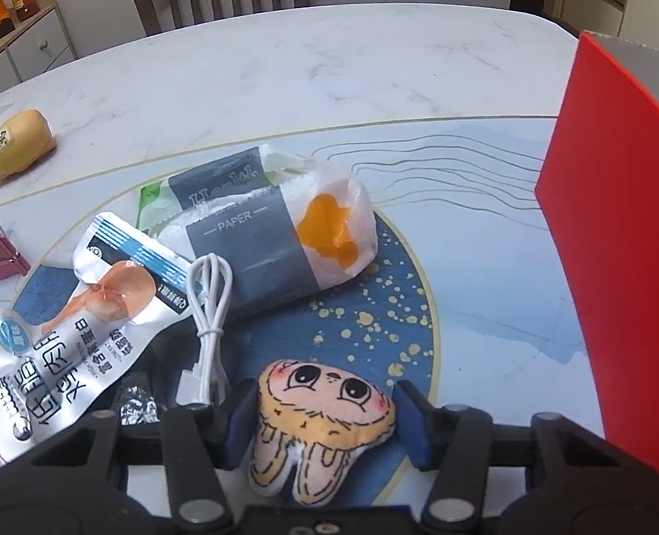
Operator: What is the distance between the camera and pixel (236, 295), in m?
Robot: Pixel (236, 295) sits about 0.177 metres away.
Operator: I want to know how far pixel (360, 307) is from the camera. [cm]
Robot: Close to 19.7 centimetres.
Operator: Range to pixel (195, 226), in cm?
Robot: Its depth is about 17.8 centimetres.
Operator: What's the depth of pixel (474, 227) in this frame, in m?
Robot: Approximately 0.224 metres.
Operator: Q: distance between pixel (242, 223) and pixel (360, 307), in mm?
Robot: ~67 millimetres
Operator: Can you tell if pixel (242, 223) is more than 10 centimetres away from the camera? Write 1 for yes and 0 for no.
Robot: 1
